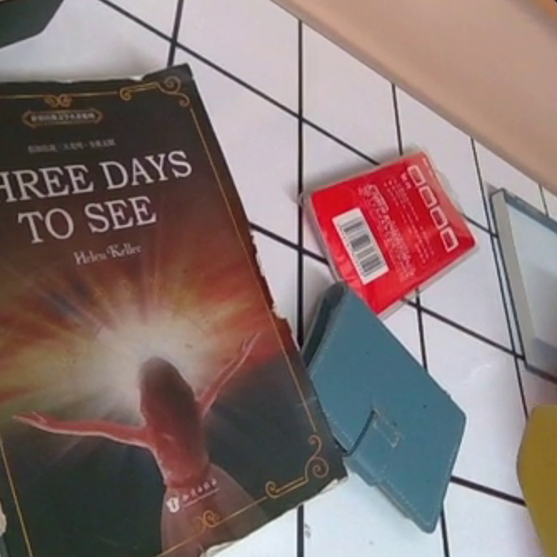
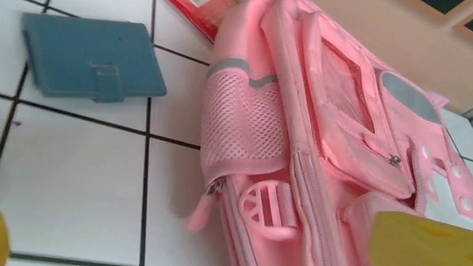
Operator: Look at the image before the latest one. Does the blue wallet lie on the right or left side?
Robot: Right.
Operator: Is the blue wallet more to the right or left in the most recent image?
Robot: Left.
